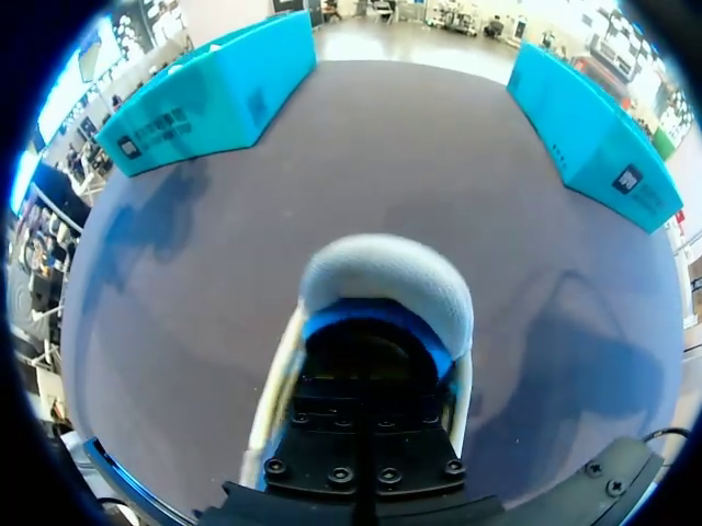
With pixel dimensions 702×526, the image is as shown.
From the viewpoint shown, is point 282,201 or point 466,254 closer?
point 466,254

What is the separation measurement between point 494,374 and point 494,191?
0.565 ft

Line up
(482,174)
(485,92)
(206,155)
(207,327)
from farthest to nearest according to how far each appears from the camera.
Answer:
(485,92) > (206,155) > (482,174) > (207,327)

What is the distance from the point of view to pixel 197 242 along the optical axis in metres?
0.186

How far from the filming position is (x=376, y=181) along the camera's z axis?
203mm

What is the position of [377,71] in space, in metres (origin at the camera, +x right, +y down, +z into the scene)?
(0.021, -0.362, 0.307)

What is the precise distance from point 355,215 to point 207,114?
0.716 ft

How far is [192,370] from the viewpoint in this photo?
0.143 metres

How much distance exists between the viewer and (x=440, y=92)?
0.276 metres

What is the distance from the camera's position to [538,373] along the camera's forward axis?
13.8 cm

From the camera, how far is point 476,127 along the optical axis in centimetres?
24.1

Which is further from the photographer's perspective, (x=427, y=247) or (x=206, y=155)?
(x=206, y=155)

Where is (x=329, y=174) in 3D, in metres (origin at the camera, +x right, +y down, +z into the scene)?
(-0.035, -0.091, 0.207)

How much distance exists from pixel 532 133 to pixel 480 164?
176mm

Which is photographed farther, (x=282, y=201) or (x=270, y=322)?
(x=282, y=201)

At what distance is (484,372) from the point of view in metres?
0.143

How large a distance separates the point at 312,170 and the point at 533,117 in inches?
14.64

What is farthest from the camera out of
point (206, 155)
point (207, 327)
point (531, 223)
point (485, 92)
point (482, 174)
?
point (485, 92)

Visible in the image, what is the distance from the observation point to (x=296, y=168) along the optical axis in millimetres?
212

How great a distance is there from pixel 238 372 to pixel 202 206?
0.588ft

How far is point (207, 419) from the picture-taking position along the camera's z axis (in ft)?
0.422

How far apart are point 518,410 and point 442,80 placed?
1.600ft

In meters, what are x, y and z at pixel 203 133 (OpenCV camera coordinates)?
(-0.203, -0.171, 0.197)
